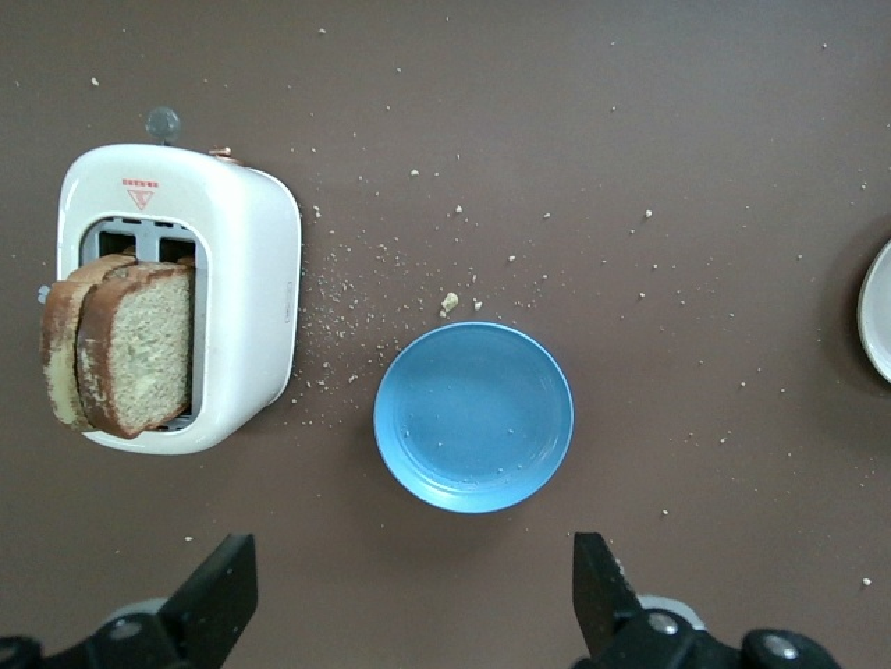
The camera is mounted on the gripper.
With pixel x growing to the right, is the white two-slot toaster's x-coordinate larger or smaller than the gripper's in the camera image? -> Smaller.
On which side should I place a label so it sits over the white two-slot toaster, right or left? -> Left.
